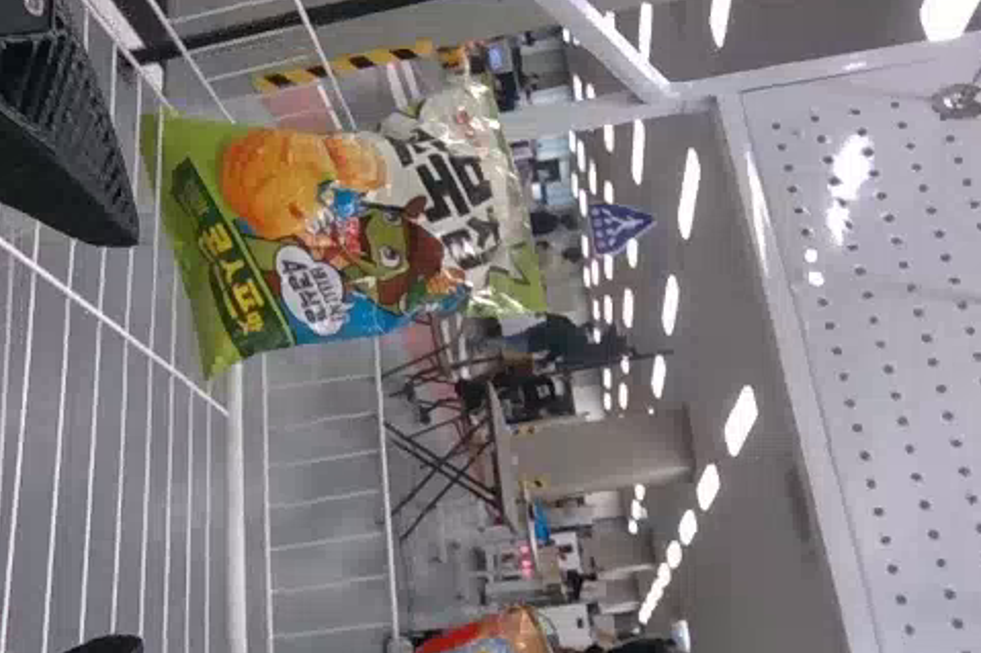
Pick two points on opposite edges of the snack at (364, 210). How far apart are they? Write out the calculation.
True span ≈ 22.2 cm
Edges: (175, 248), (518, 180)
Span in pixels = sqrt((518 - 175)^2 + (248 - 180)^2) = 350 px
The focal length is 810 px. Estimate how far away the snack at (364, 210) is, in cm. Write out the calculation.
Depth = focal length * true span / span in pixels = 810 * 22.2 / 350 = 51.4 cm
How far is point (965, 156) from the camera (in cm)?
49.5
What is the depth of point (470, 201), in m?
0.506
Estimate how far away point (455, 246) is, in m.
0.496
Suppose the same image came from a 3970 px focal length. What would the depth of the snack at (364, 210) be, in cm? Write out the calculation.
Depth = focal length * true span / span in pixels = 3970 * 22.2 / 350 = 251.8 cm
